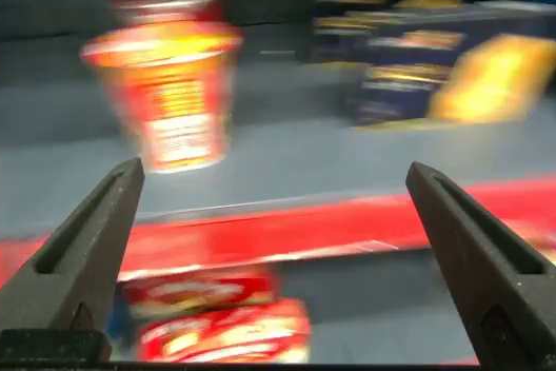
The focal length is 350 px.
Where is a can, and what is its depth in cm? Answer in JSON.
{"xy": [162, 63], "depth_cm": 25.1}
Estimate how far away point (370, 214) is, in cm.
28.4
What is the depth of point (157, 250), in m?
0.276
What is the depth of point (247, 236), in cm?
28.0
